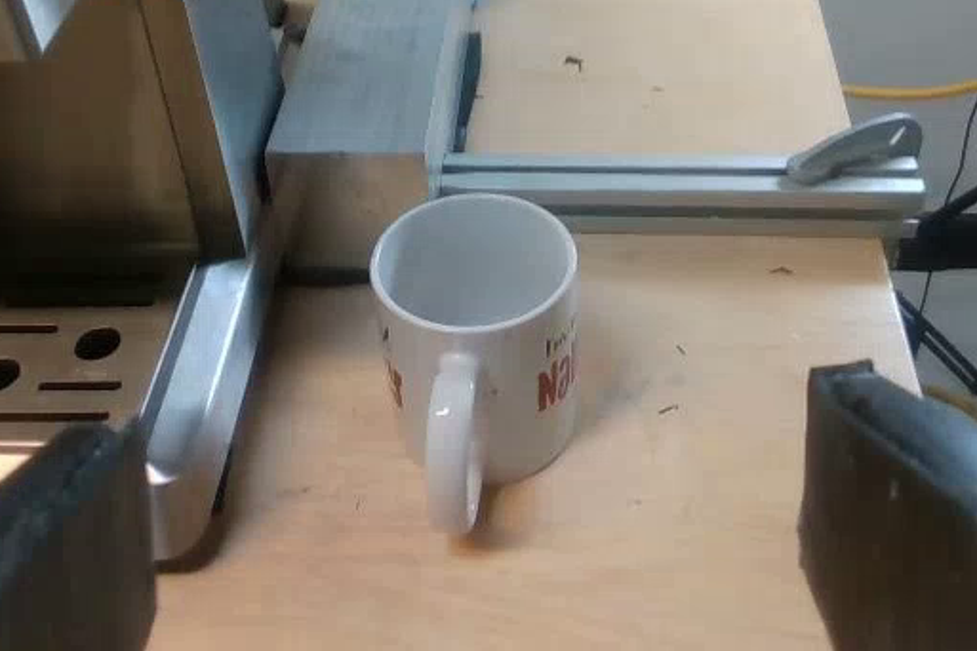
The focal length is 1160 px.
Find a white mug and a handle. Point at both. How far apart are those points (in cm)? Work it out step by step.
White mug: at (473, 273), depth ~ 50.3 cm
Handle: at (452, 434), depth ~ 41.0 cm
Difference in the image plane ~ 5.3 cm
Depth difference = 50.3 - 41.0 = 9.3 cm
Straight-line distance = sqrt(difference in the image plane**2 + depth difference**2) = sqrt(5.3**2 + 9.3**2) = 10.7 cm
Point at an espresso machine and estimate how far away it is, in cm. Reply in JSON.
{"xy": [54, 219], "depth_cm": 52.5}
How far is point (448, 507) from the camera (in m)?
0.421
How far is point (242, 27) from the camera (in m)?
0.536
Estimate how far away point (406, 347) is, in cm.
44.2
